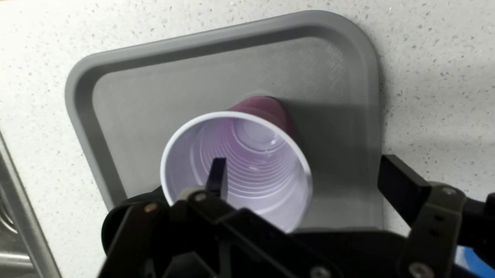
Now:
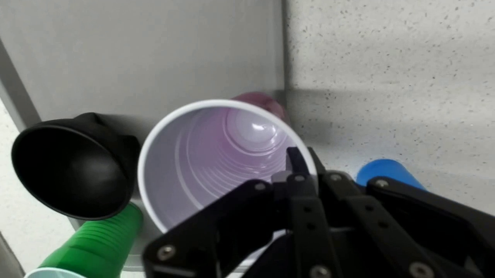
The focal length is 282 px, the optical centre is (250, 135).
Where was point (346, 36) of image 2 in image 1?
[449, 98]
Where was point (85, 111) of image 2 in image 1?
hidden
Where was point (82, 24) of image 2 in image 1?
[173, 100]
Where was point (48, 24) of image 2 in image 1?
[141, 102]
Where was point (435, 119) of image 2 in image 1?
out of view
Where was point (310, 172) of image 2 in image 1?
on the gripper
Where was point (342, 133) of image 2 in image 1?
hidden
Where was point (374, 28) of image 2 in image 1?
[482, 88]
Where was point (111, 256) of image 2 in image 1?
out of view
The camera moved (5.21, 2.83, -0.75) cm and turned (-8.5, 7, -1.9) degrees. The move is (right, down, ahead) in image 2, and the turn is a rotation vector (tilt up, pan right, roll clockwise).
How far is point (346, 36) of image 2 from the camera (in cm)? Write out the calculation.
Same point in image 1: (449, 98)
Lens distortion: small
With the camera's turn undone = (449, 98) rotated by (8.5, -7, 1.9) degrees = (408, 65)
Shift in x = 408 − 346 = 62 px
Pixels from centre = 408 − 250 = 158 px
Depth = (focal length × move right − pixels from centre × move ahead) / shift = (282 × 5.21 − 158 × (-0.75)) / 62 = (1469.22 − (-118.5)) / 62 = 1587.72 / 62 = 25.6 cm
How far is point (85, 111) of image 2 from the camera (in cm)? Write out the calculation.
Same point in image 1: hidden, so can't triangulate
Depth by eye ≈ 32.2 cm
